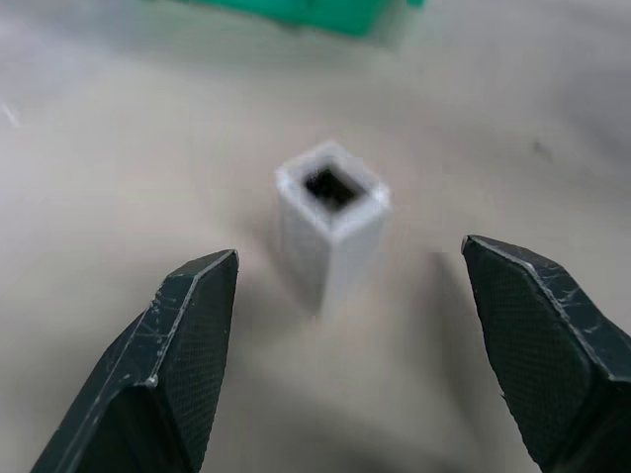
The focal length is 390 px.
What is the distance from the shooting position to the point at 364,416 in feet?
0.283

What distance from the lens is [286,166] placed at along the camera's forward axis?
0.122 meters

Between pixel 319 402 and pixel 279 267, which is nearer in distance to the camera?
pixel 319 402

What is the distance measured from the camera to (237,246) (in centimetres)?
11.0

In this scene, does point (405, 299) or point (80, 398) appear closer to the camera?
point (80, 398)

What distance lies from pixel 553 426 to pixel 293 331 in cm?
5.7

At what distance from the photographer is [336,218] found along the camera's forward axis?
0.081 m

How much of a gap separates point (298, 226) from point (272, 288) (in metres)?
0.027

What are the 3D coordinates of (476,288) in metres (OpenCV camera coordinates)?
(0.041, 0.013, 0.098)

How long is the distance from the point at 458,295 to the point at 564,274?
36 mm

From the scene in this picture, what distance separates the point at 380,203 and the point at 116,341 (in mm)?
56

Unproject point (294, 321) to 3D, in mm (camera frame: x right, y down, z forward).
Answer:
(-5, 22, 100)

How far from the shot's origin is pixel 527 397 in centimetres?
7.1

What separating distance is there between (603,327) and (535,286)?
1.2 cm

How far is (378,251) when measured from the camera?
0.112 m

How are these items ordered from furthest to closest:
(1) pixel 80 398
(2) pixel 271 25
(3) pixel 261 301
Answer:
(2) pixel 271 25, (3) pixel 261 301, (1) pixel 80 398

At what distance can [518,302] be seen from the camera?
7.4 centimetres

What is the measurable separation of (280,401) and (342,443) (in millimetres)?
16

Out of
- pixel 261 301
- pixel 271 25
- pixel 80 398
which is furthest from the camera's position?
pixel 271 25

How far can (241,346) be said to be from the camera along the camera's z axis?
94 mm

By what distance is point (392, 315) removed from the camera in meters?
0.102

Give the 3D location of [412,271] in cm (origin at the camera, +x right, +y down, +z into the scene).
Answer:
(2.7, 1.0, 10.8)

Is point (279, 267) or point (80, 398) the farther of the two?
point (279, 267)
